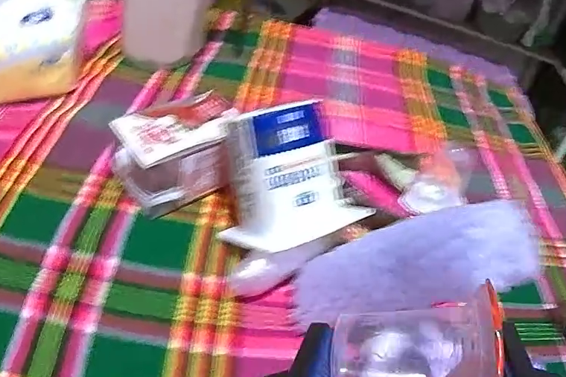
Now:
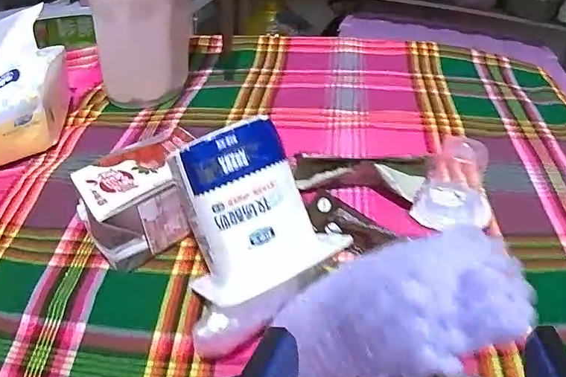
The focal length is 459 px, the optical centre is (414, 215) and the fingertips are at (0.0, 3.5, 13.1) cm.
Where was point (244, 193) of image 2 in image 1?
[298, 161]
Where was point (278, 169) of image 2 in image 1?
[323, 146]
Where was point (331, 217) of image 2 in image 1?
[348, 192]
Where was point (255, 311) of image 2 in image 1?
[285, 262]
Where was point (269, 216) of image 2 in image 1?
[312, 183]
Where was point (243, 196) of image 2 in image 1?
[297, 164]
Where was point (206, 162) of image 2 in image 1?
[270, 131]
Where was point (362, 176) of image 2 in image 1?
[362, 163]
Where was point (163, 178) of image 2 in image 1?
[207, 137]
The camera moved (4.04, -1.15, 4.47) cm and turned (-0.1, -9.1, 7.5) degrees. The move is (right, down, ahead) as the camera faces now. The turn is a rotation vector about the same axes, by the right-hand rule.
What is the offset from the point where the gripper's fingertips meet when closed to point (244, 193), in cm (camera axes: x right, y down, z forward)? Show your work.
In image 1: (298, 161)
Lens distortion: small
With the camera's turn undone = (298, 161) rotated by (0.1, 9.1, -7.5) degrees = (367, 172)
Disparity in x = 367 - 244 = 123 px
Pixels from centre = 367 - 414 = -47 px
Depth = (focal length · move right - pixels from centre · move ahead) / disparity = (459 · 4.04 - (-47) · 4.47) / 123 = (1854.36 - (-210.09)) / 123 = 2064.45 / 123 = 16.8 cm
Right of the camera ≈ -6.5 cm
Down from the camera ≈ -0.8 cm
Offset = (right, down, depth) - fingertips = (-6.5, -0.8, 16.8) - (0.0, 3.5, 13.1) = (-6.5, -4.3, 3.7) cm
Would closing now pinch that exact spot? no
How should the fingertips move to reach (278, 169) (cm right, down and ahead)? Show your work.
In image 1: (323, 146)
Lens distortion: small
With the camera's turn undone = (323, 146) rotated by (0.1, 9.1, -7.5) degrees = (389, 154)
Disparity in x = 389 - 278 = 111 px
Pixels from centre = 389 - 414 = -25 px
Depth = (focal length · move right - pixels from centre · move ahead) / disparity = (459 · 4.04 - (-25) · 4.47) / 111 = (1854.36 - (-111.75)) / 111 = 1966.11 / 111 = 17.7 cm
Right of the camera ≈ -5.4 cm
Down from the camera ≈ -1.8 cm
Offset = (right, down, depth) - fingertips = (-5.4, -1.8, 17.7) - (0.0, 3.5, 13.1) = (-5.4, -5.3, 4.6) cm
Would closing now pinch that exact spot? no
